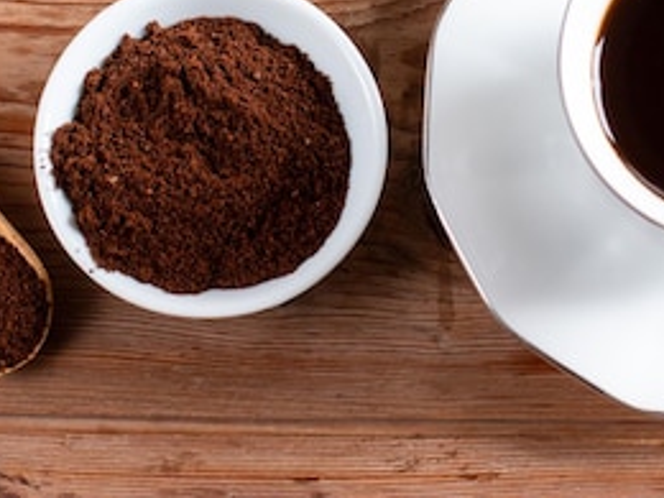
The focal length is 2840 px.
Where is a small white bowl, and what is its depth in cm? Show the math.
Location: (284, 29)
Edges: (42, 93), (386, 157)
Apparent size = √((386 − 42)² + (157 − 93)²) = 350 px
Real size ≈ 8.6 cm
Depth = focal length × real size ÷ apparent size = 2840 × 8.6 ÷ 350 = 69.8 cm
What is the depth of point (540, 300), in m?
0.675
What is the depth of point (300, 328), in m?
0.714
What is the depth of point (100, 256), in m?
0.692
